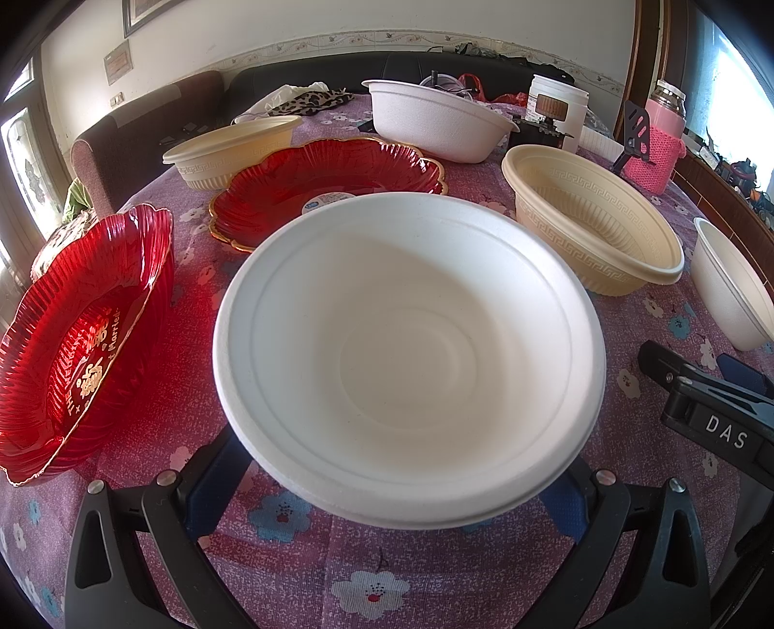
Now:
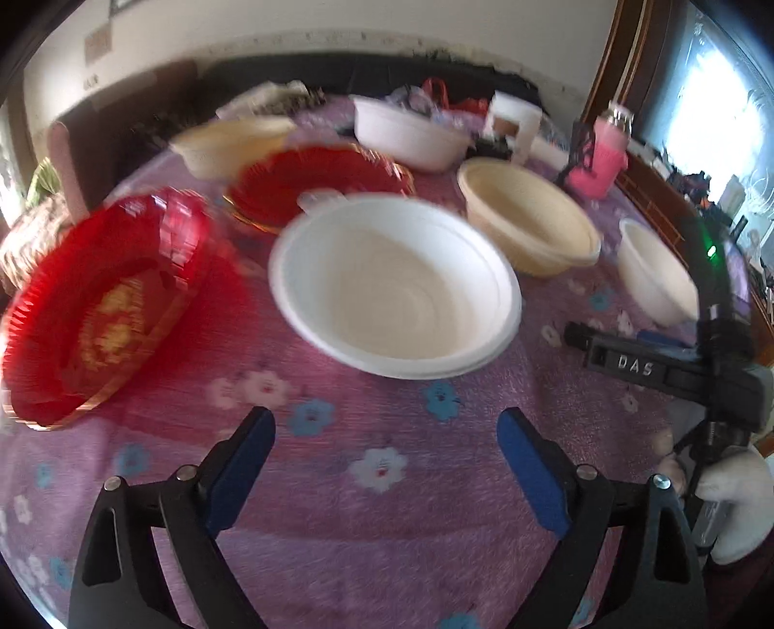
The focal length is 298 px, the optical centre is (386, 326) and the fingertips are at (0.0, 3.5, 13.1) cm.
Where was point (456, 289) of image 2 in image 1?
[507, 325]
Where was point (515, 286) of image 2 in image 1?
[595, 328]
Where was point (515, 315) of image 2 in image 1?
[599, 381]
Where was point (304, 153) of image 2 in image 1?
[309, 148]
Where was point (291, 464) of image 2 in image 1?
[257, 572]
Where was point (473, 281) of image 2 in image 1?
[531, 314]
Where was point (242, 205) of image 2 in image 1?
[226, 219]
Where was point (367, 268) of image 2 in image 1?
[376, 298]
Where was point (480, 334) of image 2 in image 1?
[543, 406]
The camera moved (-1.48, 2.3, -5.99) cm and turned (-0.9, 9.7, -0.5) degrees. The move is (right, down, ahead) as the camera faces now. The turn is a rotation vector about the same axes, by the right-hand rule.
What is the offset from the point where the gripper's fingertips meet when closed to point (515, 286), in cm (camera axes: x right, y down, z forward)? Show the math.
In image 1: (595, 328)
Lens distortion: too large to triangulate
Depth by eye: about 15.6 cm
Right of the camera: about 7.2 cm
Down from the camera: about -2.2 cm
From the fingertips = (right, down, depth) - fingertips = (7.2, -2.2, 15.6) - (0.0, 3.5, 13.1) = (7.2, -5.7, 2.5) cm
Is that point where the fingertips would close? no
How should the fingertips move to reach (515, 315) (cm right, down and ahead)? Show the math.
In image 1: (599, 381)
Lens distortion: too large to triangulate
Depth by eye: about 14.4 cm
Right of the camera: about 6.6 cm
Down from the camera: about -0.6 cm
From the fingertips = (right, down, depth) - fingertips = (6.6, -0.6, 14.4) - (0.0, 3.5, 13.1) = (6.6, -4.1, 1.3) cm
Is that point where the fingertips would close? no
